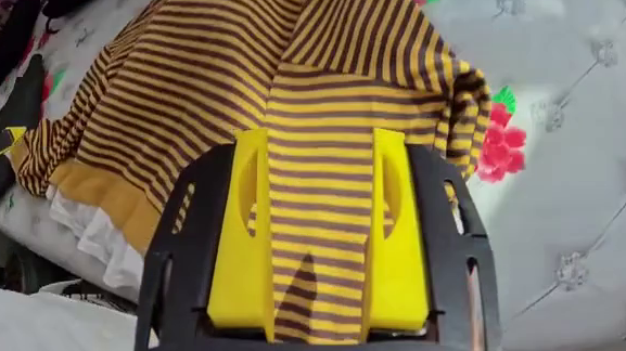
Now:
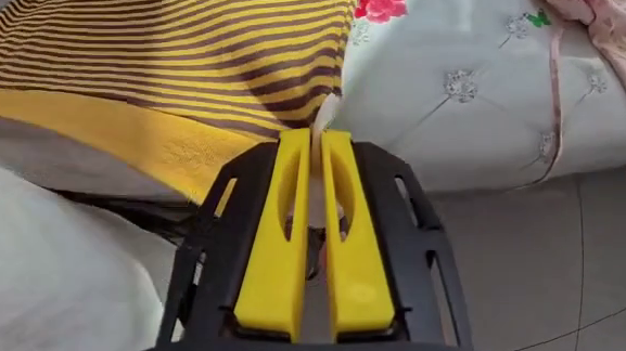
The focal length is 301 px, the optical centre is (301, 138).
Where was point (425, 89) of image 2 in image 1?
[534, 277]
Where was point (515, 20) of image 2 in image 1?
out of view
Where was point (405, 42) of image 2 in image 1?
[520, 214]
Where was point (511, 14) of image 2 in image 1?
out of view
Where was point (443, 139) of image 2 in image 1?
[539, 330]
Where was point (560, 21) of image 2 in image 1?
out of view
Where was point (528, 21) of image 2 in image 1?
out of view
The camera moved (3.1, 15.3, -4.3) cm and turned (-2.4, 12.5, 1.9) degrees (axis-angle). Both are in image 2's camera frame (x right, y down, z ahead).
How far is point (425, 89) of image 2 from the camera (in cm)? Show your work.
Match in image 1: (534, 277)
Lens distortion: too large to triangulate
Depth ≈ 28.4 cm
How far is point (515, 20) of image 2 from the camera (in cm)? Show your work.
Match in image 1: out of view, so can't triangulate
Depth ≈ 29.5 cm
